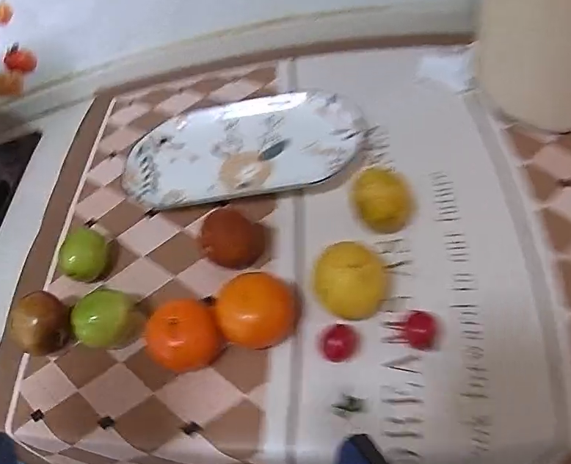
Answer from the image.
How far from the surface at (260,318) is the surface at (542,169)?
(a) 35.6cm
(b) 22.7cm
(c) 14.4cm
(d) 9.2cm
(a)

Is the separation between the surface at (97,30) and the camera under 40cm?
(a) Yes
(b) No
(b)

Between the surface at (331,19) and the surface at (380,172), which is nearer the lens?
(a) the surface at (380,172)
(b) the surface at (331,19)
(a)

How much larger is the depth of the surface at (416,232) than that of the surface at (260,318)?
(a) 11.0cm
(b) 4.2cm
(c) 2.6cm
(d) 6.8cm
(d)

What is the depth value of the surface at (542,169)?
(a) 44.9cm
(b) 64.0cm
(a)

